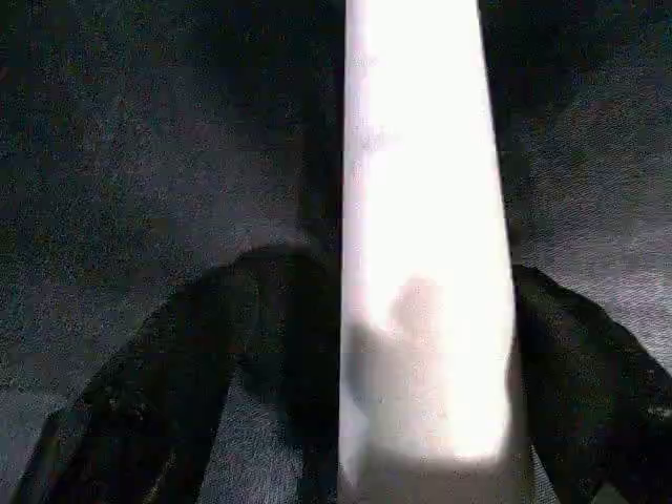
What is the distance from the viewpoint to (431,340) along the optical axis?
7.4 cm

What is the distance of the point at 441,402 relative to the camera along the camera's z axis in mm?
71

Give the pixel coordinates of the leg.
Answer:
(424,210)
